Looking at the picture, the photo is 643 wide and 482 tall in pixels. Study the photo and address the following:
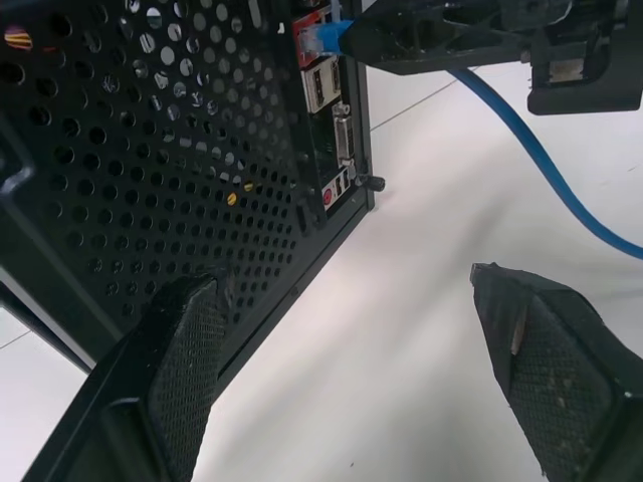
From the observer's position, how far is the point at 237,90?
0.153 m

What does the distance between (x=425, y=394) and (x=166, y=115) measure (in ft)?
0.507

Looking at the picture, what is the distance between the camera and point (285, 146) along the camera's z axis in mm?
186

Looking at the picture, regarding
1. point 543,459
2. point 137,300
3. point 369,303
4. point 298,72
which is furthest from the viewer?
point 369,303

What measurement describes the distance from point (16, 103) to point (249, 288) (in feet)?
0.387

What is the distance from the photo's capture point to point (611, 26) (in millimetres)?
100

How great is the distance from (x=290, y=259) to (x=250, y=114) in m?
0.082

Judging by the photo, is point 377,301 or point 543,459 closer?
point 543,459

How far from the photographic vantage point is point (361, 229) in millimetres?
272

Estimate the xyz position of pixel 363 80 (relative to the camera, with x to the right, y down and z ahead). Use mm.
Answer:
(24, -93, 227)

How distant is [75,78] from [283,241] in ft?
0.397

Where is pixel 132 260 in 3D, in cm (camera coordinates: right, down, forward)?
(-6.4, 0.6, 13.3)

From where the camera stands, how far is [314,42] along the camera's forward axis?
0.172 m

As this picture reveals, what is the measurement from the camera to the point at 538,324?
0.073 meters

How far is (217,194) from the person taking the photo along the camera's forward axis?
0.532ft

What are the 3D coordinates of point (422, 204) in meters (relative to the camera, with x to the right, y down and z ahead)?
(0.072, -0.027, 0.280)

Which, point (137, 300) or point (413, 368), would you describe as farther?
point (413, 368)

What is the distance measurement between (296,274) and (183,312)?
0.503 feet

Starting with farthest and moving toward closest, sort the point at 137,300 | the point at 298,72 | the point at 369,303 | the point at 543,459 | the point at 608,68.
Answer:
the point at 369,303 → the point at 298,72 → the point at 137,300 → the point at 608,68 → the point at 543,459

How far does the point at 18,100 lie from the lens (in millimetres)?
94

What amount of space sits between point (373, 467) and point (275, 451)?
0.042 metres

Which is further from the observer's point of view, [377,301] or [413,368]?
[377,301]

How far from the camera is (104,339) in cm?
13.3
